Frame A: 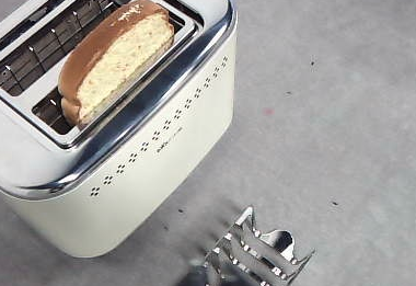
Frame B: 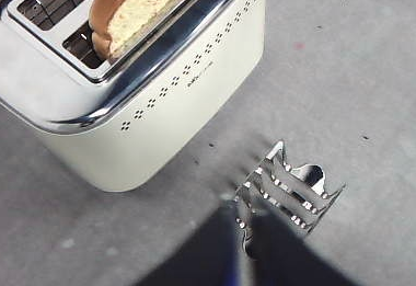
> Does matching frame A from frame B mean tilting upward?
yes
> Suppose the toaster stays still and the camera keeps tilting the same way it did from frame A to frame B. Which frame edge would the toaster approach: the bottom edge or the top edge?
the top edge
